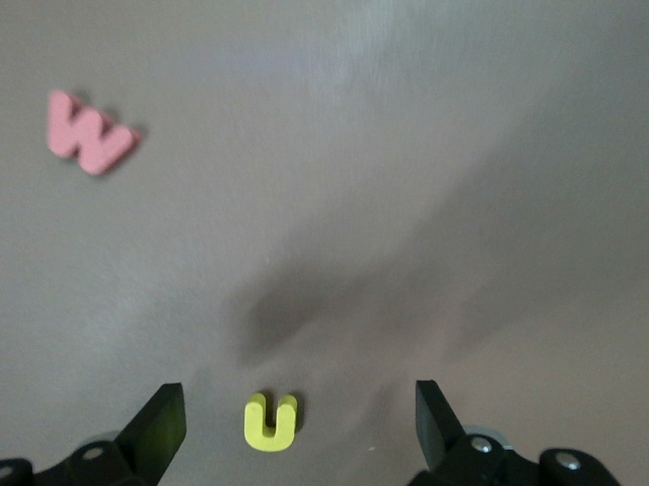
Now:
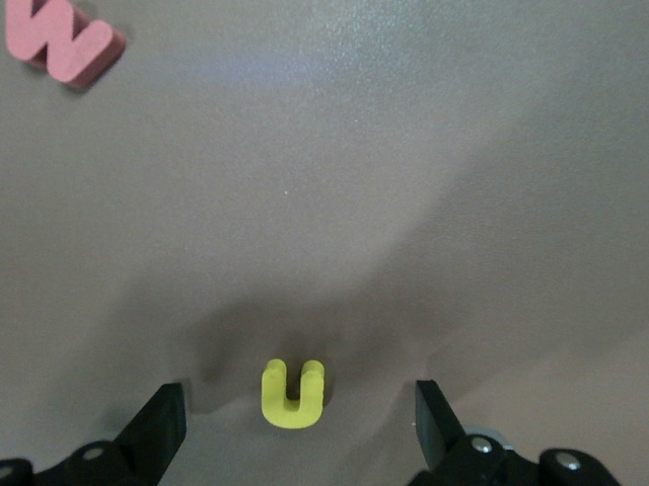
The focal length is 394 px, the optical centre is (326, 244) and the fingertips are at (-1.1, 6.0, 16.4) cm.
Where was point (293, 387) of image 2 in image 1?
[270, 416]
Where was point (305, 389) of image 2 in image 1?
[281, 418]
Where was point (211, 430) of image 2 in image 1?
[201, 449]
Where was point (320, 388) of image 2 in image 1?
[293, 418]
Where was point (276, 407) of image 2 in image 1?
[256, 433]
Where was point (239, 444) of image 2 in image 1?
[225, 465]
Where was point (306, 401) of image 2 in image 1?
[281, 428]
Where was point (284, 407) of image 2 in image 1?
[263, 433]
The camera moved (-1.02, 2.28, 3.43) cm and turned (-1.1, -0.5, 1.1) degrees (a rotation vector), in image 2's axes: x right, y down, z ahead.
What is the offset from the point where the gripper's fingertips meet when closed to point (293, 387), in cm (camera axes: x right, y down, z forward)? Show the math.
In image 1: (270, 416)
Lens distortion: small
Without the rotation = (270, 416) rotated by (1.1, 0.5, -1.1) degrees = (277, 408)
Parallax in y = 408 - 387 = 21 px
Pixels from centre = 408 - 244 = 164 px
Depth = (focal length * move down - pixels from centre * move ahead) / parallax = (394 * 2.28 - 164 * 3.43) / 21 = (898.32 - 562.52) / 21 = 335.8 / 21 = 16.0 cm
Right of the camera = (x - centre x) * depth / focal length = (293 - 326) * 16.0 / 394 = -1.3 cm
Down from the camera = (y - centre y) * depth / focal length = (387 - 244) * 16.0 / 394 = 5.8 cm
From the fingertips = (right, down, depth) - fingertips = (-1.3, 5.8, 16.0) - (-1.1, 6.0, 16.4) = (-0.2, -0.2, -0.4) cm
Between the fingers? yes
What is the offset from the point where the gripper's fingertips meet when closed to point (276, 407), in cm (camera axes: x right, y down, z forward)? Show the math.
In image 1: (256, 433)
Lens distortion: small
Without the rotation = (256, 433) rotated by (1.1, 0.5, -1.1) degrees = (264, 425)
Parallax in y = 425 - 407 = 18 px
Pixels from centre = 425 - 244 = 181 px
Depth = (focal length * move down - pixels from centre * move ahead) / parallax = (394 * 2.28 - 181 * 3.43) / 18 = (898.32 - 620.83) / 18 = 277.49 / 18 = 15.4 cm
Right of the camera = (x - centre x) * depth / focal length = (276 - 326) * 15.4 / 394 = -2.0 cm
Down from the camera = (y - centre y) * depth / focal length = (407 - 244) * 15.4 / 394 = 6.4 cm
From the fingertips = (right, down, depth) - fingertips = (-2.0, 6.4, 15.4) - (-1.1, 6.0, 16.4) = (-0.9, 0.4, -1.0) cm
Between the fingers? yes
